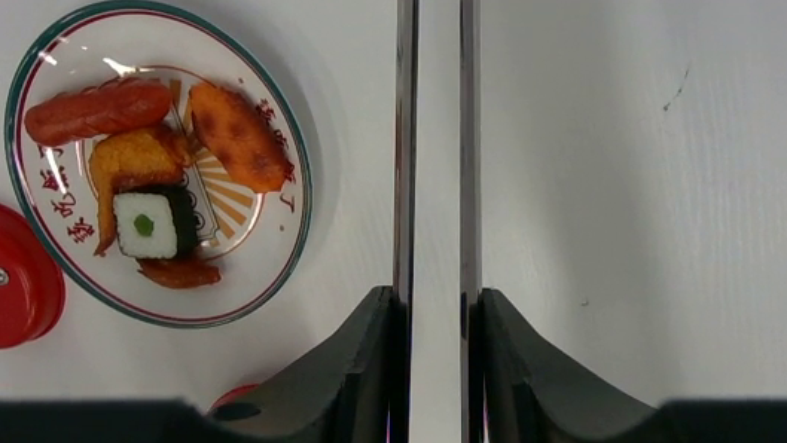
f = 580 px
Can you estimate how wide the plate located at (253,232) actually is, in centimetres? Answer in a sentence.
From the image, the width of the plate located at (253,232) is estimated at 19.9 centimetres.
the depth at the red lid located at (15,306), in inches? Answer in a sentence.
The camera is separated from the red lid located at (15,306) by 15.5 inches.
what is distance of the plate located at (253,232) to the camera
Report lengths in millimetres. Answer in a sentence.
From the viewpoint of this photo, the plate located at (253,232) is 364 millimetres away.
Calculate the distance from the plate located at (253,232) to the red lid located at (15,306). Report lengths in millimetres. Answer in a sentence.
The Euclidean distance from the plate located at (253,232) to the red lid located at (15,306) measures 183 millimetres.
